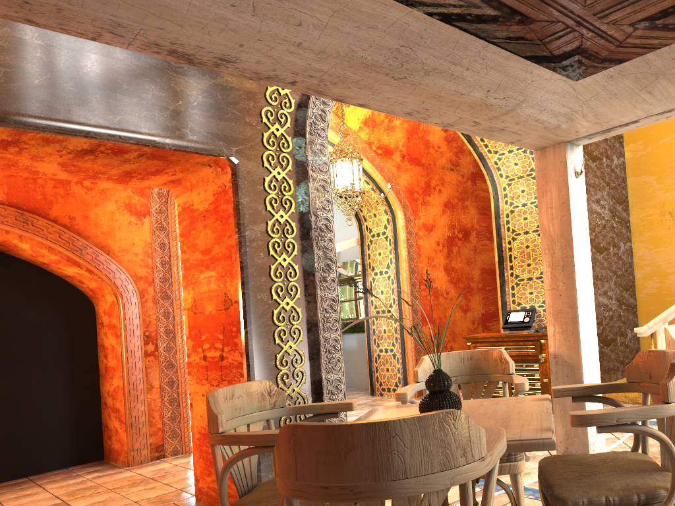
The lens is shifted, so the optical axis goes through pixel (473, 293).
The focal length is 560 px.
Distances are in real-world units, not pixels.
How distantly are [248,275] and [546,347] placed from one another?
13.2 feet

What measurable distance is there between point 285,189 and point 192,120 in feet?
2.64

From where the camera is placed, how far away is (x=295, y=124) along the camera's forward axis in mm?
4585

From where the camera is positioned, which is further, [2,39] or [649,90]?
[2,39]

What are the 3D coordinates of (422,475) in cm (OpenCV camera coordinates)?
(-13, 50, 155)

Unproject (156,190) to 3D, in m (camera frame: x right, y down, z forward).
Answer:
(-3.82, -1.23, 6.73)

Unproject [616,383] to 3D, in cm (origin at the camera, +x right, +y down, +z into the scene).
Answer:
(73, 46, 285)

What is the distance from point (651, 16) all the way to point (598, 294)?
19.6 ft

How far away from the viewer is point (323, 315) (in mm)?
4542

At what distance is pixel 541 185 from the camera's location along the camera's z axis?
3757 mm

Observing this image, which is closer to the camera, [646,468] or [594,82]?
[646,468]

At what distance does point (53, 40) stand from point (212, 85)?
948 millimetres

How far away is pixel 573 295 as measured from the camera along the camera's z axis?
3.62m

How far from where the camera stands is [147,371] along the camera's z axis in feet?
21.4

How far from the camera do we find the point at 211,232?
4463 millimetres

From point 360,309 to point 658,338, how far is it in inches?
244

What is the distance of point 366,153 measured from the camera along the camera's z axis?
9134 millimetres

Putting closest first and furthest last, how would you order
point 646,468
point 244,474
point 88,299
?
point 646,468, point 244,474, point 88,299

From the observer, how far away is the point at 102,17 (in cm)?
175

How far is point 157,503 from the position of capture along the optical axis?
4881 mm

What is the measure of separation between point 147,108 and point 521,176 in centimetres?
494

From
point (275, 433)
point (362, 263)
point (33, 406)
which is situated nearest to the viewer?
point (275, 433)
